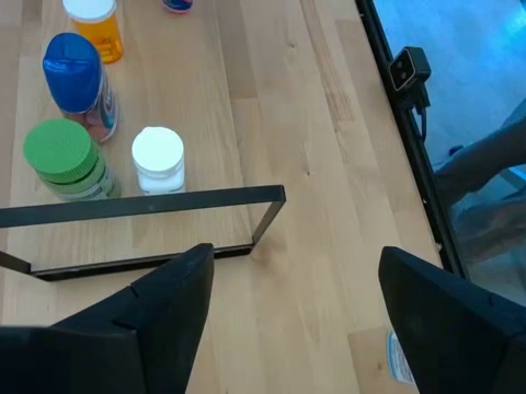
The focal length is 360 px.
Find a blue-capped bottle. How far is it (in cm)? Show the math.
Location: (73, 71)
Endpoints: (59, 33), (101, 143)
Size in the image = √((101 − 59)² + (143 − 33)²) = 118 px
Physical size ≈ 9.9 cm
Distance = focal length × physical size ÷ size in the image = 360 × 9.9 ÷ 118 = 30.2 cm
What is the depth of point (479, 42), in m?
1.827
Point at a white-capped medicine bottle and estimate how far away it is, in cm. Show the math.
Location: (157, 147)
Endpoints: (133, 160), (184, 160)
Size in the image = 184 − 133 = 51 px
Physical size ≈ 3.9 cm
Distance = focal length × physical size ÷ size in the image = 360 × 3.9 ÷ 51 = 27.5 cm
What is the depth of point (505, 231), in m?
1.001
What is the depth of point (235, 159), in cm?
38.2
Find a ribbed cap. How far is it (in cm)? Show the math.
Location: (61, 153)
Endpoints: (37, 124), (84, 176)
Size in the image = √((84 − 37)² + (176 − 124)²) = 70 px
Physical size ≈ 4.9 cm
Distance = focal length × physical size ÷ size in the image = 360 × 4.9 ÷ 70 = 25.2 cm
